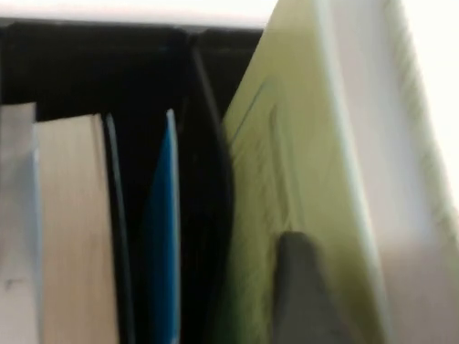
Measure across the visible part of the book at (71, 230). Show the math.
Real span ≈ 2.2 cm
Edge pixels: (42, 231), (111, 229)
Apparent span = sqrt((111 - 42)^2 + (231 - 229)^2) = 69 px
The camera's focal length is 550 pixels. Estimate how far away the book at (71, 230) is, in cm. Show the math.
Distance from the camera = focal length * real span / apparent span = 550 * 2.2 / 69 = 17.5 cm
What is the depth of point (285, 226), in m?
0.155
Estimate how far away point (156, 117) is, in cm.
28.6
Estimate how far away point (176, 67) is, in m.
0.266
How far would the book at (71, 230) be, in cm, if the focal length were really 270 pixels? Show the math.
Distance from the camera = focal length * real span / apparent span = 270 * 2.2 / 69 = 8.6 cm
